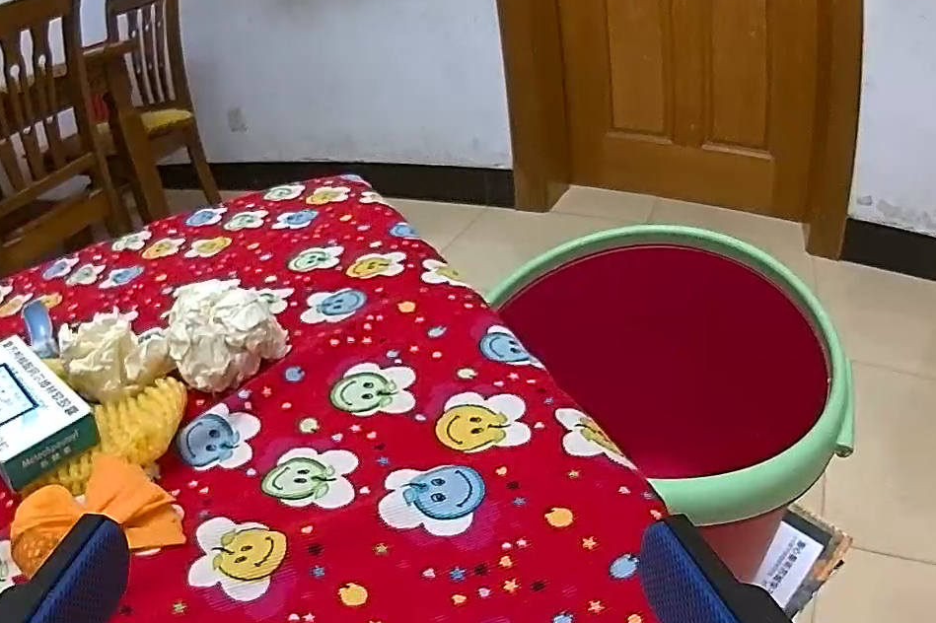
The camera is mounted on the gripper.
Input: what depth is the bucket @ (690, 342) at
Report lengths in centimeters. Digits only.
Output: 42.8
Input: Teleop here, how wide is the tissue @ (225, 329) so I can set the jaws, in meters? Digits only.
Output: 0.054
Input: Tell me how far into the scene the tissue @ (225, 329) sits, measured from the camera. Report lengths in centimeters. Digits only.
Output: 27.9
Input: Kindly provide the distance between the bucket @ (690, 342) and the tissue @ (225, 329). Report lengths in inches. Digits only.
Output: 13.5
